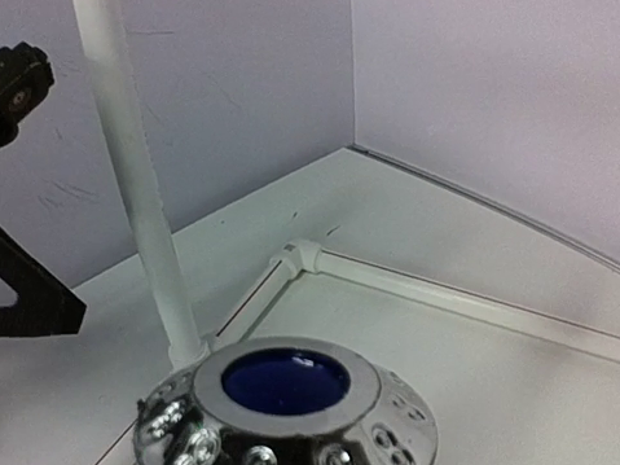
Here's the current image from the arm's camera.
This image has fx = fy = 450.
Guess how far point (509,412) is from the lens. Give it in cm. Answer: I'd estimate 33.8 centimetres.
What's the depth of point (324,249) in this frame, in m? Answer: About 0.495 metres from the camera.
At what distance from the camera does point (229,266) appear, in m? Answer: It's 0.519 metres away.
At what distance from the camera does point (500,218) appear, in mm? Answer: Around 571 millimetres.
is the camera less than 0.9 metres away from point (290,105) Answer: yes
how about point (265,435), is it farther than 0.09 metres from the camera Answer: no
